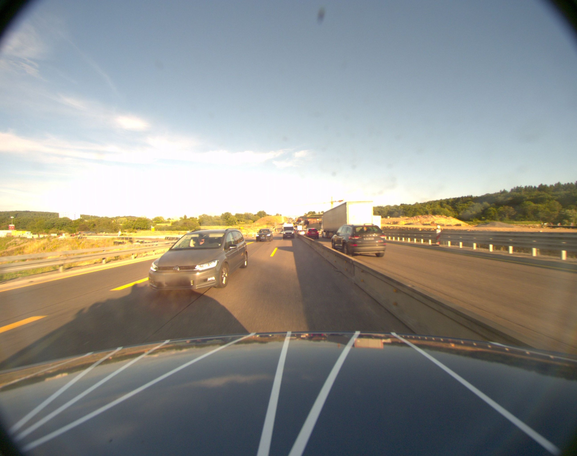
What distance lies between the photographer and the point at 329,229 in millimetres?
28589

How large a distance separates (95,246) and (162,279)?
6787 centimetres

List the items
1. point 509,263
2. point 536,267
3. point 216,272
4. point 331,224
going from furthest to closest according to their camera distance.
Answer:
point 331,224
point 509,263
point 536,267
point 216,272

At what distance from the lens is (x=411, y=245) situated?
634 inches

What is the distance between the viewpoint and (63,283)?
7346 mm

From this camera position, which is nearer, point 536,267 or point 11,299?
point 11,299

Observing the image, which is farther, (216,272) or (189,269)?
(216,272)

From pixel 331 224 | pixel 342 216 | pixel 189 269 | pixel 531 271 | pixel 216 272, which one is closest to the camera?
pixel 189 269

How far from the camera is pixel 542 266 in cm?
750

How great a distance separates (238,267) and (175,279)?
2436 millimetres

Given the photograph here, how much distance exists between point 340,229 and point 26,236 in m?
114

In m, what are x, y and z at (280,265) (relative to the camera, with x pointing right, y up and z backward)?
(-0.39, -1.59, -9.12)

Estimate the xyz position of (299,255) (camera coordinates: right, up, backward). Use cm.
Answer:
(58, -154, -1240)

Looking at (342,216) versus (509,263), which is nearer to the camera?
(509,263)

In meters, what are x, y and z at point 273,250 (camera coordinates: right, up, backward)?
(-1.23, -1.56, -15.86)

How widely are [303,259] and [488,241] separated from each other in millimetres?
10293

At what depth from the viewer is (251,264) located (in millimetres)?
9731

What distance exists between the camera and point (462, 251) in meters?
11.9

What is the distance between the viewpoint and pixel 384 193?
58.1 feet

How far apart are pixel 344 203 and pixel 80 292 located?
18.7 m

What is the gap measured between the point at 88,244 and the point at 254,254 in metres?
68.4

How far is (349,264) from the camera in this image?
5.90 metres

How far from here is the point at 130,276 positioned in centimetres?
815
